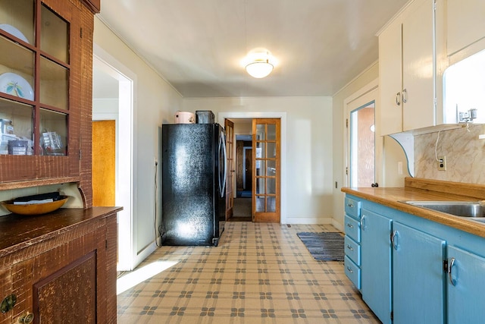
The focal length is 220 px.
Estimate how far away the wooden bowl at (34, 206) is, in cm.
104.6
